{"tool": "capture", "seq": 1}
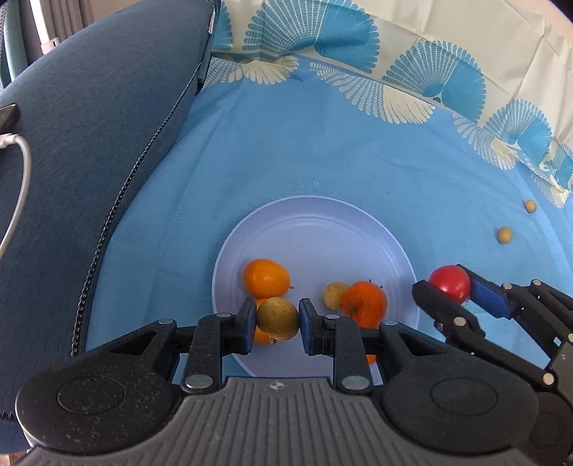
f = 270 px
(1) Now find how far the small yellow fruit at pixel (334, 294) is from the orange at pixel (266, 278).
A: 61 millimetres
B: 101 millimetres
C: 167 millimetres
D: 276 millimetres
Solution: A
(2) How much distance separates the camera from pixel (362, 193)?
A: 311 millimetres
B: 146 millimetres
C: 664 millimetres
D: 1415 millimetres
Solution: A
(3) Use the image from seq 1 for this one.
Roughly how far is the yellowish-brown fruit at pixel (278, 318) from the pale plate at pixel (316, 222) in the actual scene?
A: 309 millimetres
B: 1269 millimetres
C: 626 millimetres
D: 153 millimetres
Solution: D
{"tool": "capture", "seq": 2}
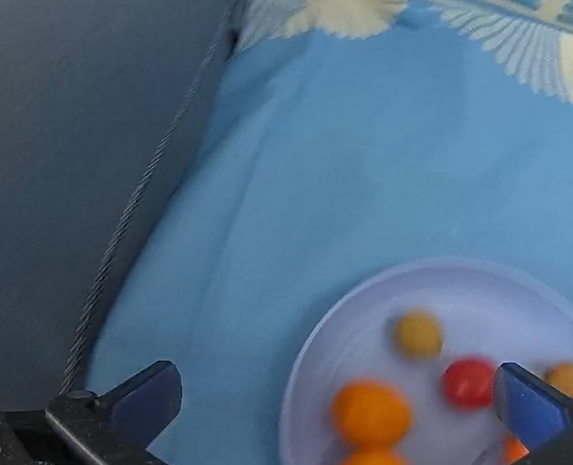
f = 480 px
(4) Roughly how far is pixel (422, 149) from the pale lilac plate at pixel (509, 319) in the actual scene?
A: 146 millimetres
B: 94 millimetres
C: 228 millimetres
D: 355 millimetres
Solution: A
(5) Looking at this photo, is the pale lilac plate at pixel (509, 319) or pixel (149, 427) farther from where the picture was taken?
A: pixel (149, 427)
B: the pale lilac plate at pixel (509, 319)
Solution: B
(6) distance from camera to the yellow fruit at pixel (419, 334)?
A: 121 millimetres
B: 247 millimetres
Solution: B
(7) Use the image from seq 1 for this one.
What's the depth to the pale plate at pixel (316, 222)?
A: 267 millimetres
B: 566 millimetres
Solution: A
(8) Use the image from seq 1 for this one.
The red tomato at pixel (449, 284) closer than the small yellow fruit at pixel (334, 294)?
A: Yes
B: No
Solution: A
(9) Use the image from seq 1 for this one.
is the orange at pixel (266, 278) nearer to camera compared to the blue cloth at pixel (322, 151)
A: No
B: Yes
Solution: B
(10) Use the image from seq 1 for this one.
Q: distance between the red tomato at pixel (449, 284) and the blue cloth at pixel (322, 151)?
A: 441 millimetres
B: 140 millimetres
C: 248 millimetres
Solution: C
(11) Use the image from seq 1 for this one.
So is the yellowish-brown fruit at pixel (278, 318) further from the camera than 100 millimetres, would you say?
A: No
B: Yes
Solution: B
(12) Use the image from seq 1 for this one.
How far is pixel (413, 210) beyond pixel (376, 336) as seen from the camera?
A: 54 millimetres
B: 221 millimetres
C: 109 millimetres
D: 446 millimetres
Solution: B
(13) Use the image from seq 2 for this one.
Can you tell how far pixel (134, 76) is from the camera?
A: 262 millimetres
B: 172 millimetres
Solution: A
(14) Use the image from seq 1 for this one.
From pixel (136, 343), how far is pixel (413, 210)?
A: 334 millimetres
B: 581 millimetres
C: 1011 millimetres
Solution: A
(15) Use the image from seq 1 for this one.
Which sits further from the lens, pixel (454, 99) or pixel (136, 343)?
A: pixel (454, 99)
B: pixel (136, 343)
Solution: A
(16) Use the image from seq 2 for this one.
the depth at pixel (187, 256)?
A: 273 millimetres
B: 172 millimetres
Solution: A
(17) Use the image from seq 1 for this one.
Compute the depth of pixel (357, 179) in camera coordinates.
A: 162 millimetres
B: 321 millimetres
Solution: B
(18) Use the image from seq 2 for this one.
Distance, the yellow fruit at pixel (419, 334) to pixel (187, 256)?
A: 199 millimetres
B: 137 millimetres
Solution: B
